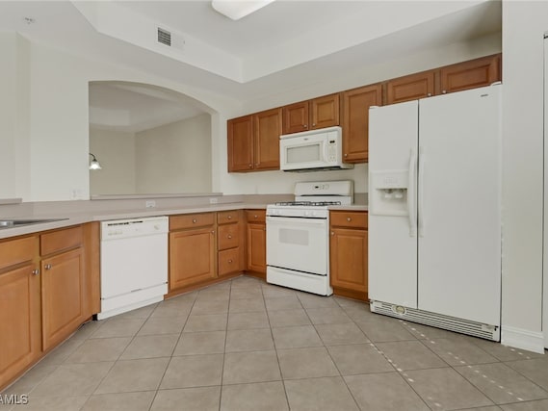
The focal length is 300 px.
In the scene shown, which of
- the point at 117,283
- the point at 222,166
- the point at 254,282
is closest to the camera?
the point at 117,283

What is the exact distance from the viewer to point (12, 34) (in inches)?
96.7

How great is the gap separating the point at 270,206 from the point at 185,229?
3.18ft

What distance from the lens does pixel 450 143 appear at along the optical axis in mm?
2230

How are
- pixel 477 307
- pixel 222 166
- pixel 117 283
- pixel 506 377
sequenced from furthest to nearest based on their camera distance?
pixel 222 166 → pixel 117 283 → pixel 477 307 → pixel 506 377

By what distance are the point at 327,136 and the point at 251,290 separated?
187 cm

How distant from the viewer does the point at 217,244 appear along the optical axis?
3487 mm

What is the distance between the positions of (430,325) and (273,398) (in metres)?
1.48

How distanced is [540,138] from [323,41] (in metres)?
2.05

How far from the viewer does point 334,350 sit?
1996 mm

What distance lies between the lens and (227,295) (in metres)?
3.11

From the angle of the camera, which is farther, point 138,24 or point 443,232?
point 138,24

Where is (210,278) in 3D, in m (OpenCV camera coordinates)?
(-0.72, 0.83, 3.42)

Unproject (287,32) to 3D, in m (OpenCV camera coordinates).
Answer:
(0.14, -1.80, 3.15)

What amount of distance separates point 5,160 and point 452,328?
380cm

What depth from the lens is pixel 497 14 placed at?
237 centimetres

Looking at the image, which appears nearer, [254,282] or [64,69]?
[64,69]

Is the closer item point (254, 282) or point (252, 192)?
point (254, 282)

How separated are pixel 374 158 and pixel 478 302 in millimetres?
1309

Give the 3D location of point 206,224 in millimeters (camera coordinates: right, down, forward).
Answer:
(-751, 214, 3364)

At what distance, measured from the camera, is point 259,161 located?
4.02 m

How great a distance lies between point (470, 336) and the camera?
220cm

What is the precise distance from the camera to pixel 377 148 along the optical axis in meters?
2.58
